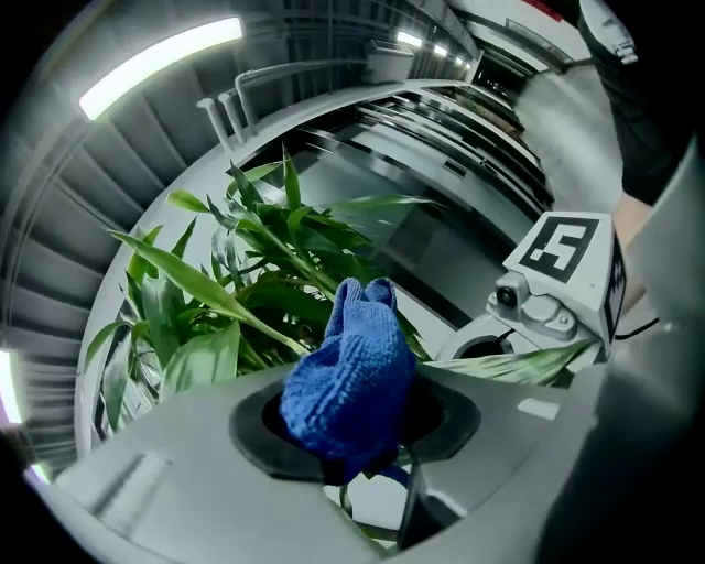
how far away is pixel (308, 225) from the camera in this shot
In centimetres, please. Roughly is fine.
27 centimeters.

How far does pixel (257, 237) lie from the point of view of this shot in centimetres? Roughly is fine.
24 centimeters.

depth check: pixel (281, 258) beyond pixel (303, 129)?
No.

